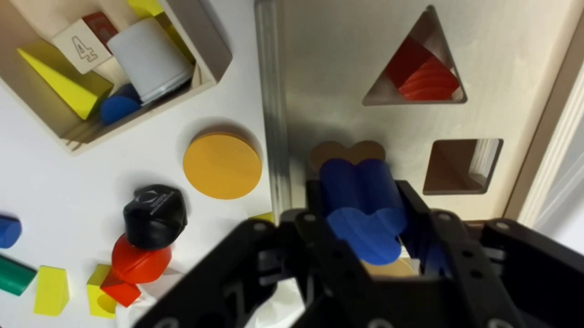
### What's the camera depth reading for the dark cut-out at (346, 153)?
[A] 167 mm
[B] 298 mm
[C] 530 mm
[A] 167 mm

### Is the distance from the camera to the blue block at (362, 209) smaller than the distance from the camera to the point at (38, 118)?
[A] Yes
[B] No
[A] Yes

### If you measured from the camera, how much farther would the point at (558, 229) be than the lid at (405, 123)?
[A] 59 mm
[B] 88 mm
[A] 59 mm

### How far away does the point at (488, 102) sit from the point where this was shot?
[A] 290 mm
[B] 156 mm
[B] 156 mm

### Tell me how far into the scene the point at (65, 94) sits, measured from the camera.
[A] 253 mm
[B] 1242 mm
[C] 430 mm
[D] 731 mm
[A] 253 mm

